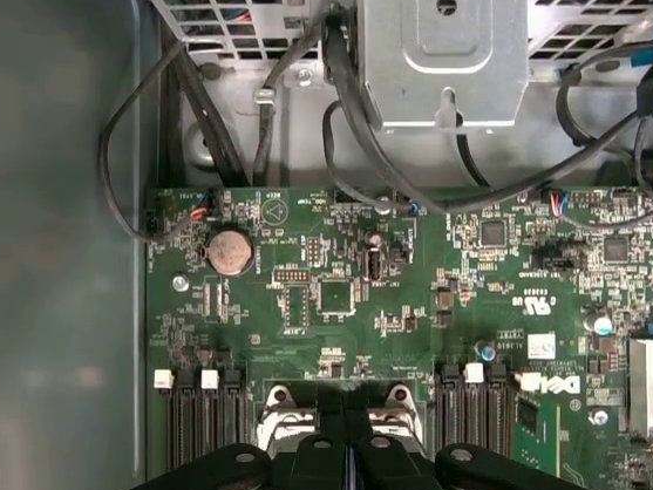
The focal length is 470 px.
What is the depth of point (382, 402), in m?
0.215
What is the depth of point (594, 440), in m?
0.215
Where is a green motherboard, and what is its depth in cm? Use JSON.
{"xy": [293, 284], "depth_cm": 21.7}
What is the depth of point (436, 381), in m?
0.215
